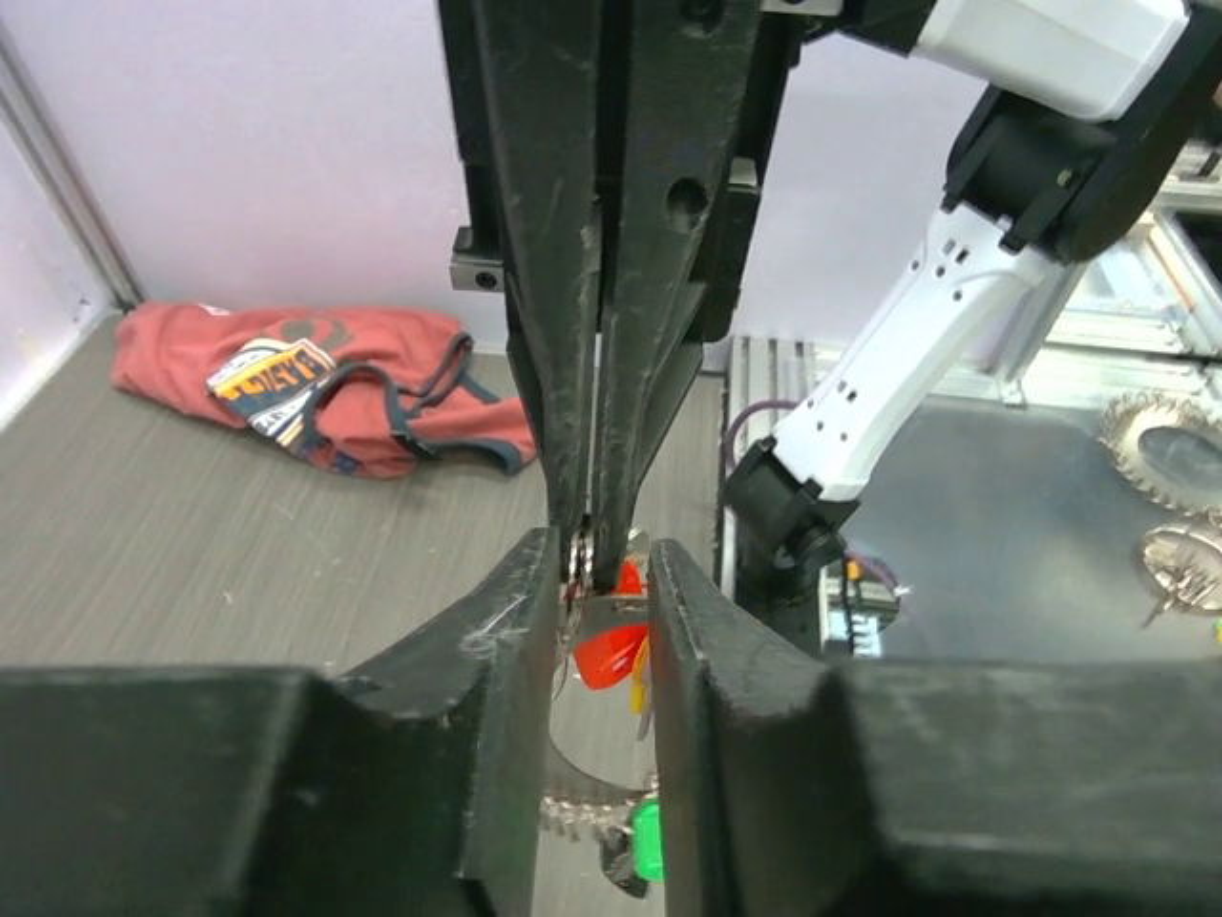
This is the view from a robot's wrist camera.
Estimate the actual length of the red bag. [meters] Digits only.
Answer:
0.384
